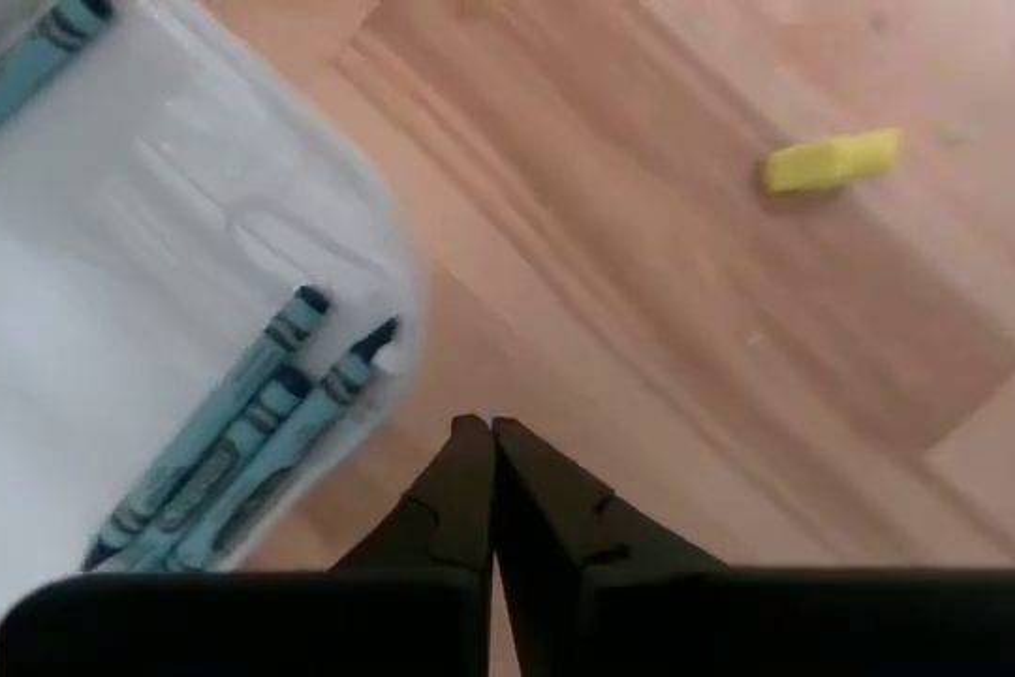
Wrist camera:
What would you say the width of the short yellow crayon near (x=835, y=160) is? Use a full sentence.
The width across the short yellow crayon near (x=835, y=160) works out to 1.2 cm.

